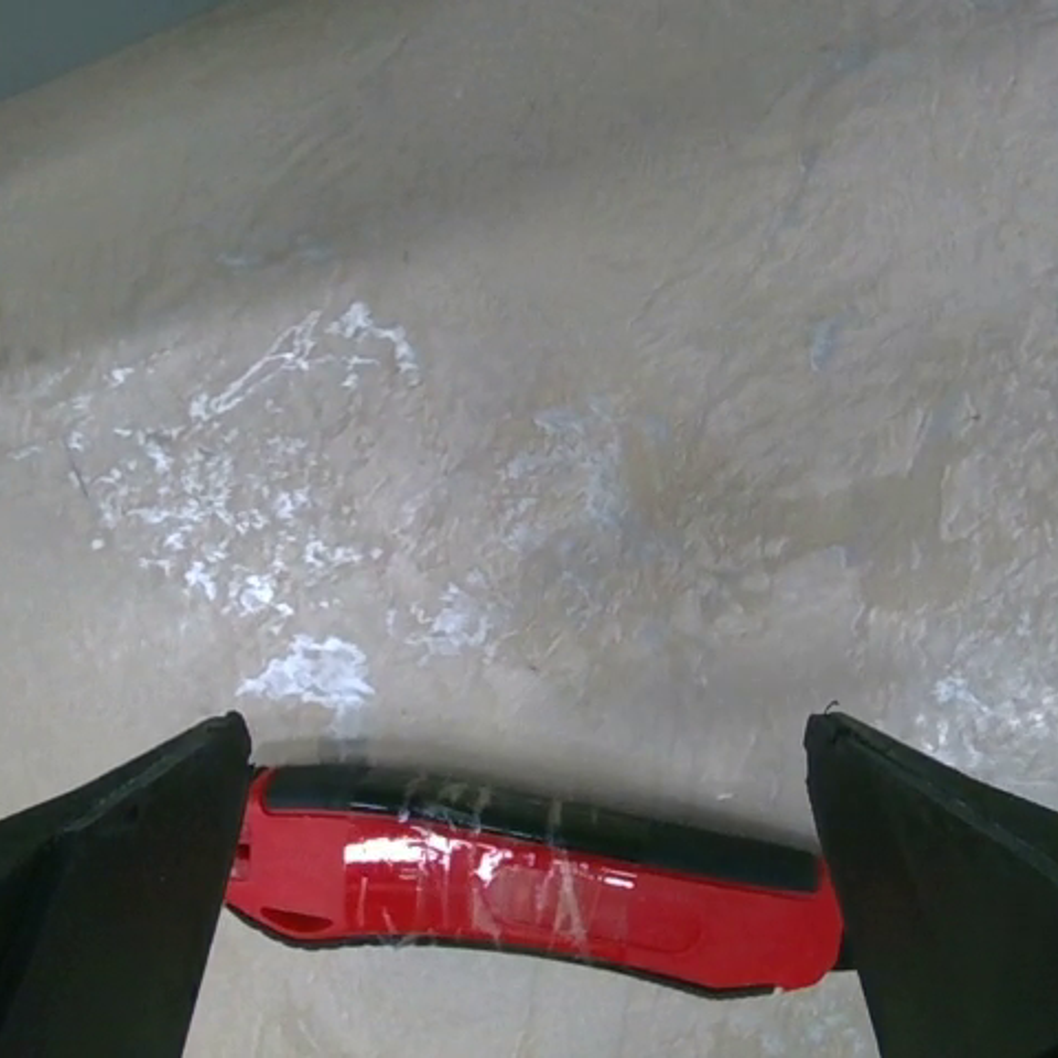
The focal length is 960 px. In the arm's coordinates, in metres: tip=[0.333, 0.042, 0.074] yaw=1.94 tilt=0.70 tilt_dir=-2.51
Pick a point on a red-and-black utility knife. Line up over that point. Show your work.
Red-and-black utility knife: at (389, 854)
Spot straight below the gripper: (591, 626)
Gap right in the picture ≈ -0.039 m
Gap up in the picture ≈ -0.045 m
Picture right, in the arm's axes = (cos(yaw), sin(yaw)) = (cos(1.94), sin(1.94)) = (-0.361, 0.933)
Picture up, in the arm's axes = (-sin(yaw), cos(yaw)) = (-0.933, -0.361)
Move = gap right × picture right + gap up × picture up = -0.039 × (-0.361, 0.933) + (-0.045) × (-0.933, -0.361) = (0.056, -0.020) m
Target = tip + move = (0.333, 0.042) + (0.056, -0.020) = (0.389, 0.022) m
Distance to move = √(0.056² + (-0.020)²) = 0.059 m
Lined up already (within 0.02 m)? 0.059 ≥ 0.02, so no
